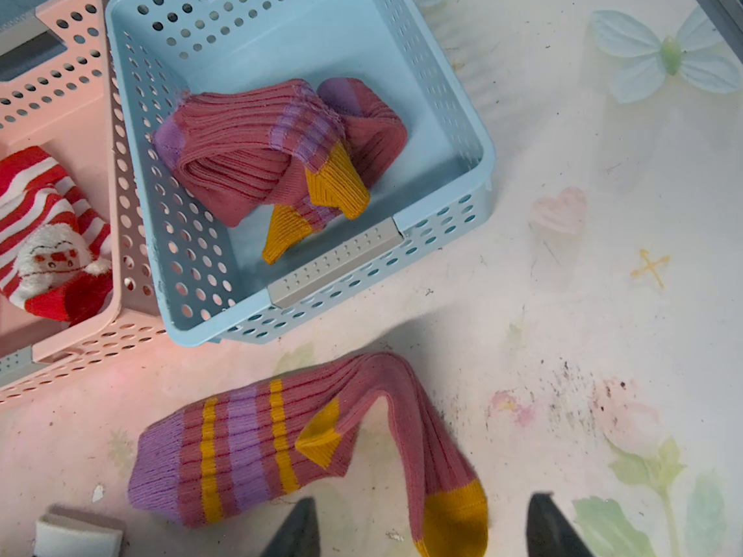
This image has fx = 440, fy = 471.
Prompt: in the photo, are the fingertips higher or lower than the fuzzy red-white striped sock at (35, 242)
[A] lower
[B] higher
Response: A

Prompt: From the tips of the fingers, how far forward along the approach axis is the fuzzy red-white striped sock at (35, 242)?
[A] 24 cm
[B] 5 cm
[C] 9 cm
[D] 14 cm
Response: A

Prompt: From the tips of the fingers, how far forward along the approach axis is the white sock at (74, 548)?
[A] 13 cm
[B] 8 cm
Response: A

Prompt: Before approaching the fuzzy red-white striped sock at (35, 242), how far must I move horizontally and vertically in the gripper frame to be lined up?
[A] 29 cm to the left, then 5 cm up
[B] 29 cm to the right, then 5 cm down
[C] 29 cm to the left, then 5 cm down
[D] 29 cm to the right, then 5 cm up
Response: C

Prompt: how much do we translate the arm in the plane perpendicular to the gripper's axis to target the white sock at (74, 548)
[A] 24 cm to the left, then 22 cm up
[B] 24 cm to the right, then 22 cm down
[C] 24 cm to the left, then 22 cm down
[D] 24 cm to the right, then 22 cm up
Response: C

